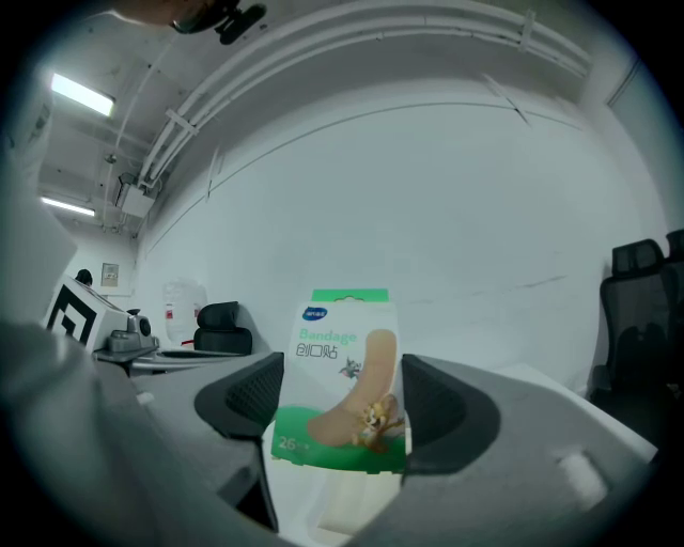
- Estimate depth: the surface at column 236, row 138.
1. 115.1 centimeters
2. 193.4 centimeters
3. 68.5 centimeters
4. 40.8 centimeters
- 1
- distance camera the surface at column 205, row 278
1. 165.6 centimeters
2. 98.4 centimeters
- 2
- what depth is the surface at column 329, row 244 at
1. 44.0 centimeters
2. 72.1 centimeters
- 2
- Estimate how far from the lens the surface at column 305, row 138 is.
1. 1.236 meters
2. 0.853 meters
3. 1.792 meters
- 2
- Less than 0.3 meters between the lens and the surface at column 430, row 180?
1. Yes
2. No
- 2
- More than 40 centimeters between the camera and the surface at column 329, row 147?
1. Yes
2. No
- 1
